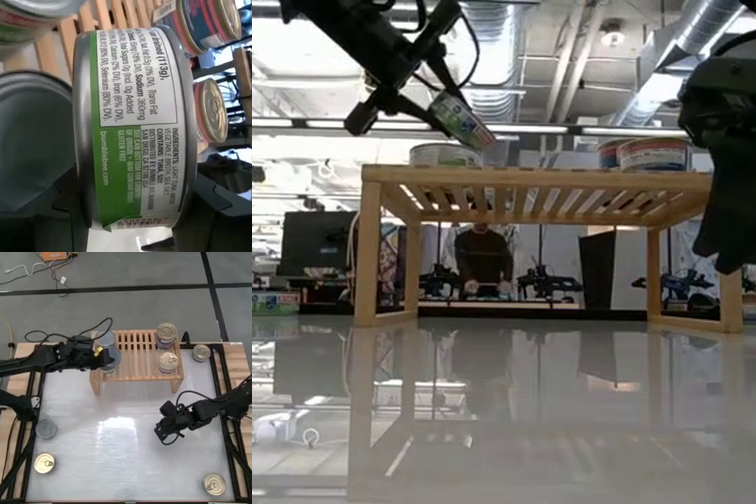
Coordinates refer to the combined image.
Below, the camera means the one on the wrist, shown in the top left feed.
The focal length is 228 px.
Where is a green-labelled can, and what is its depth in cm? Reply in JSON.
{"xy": [134, 126], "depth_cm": 6.4}
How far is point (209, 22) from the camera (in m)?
0.253
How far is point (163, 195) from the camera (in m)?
0.069
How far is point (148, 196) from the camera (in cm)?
6.8
